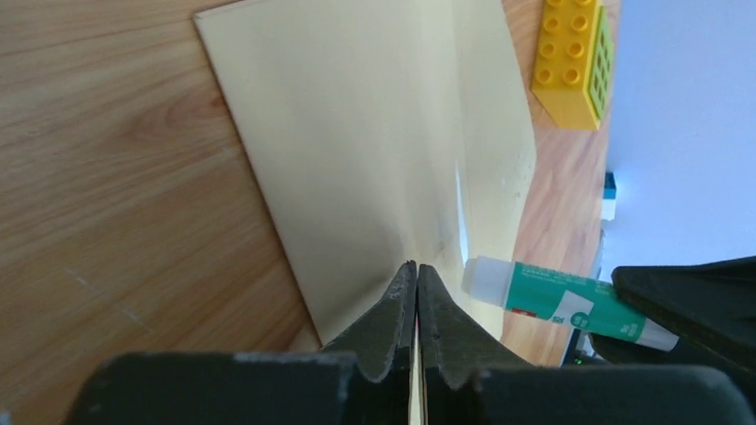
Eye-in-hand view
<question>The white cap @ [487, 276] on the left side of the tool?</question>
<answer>no</answer>
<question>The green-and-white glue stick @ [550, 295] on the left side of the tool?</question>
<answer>no</answer>
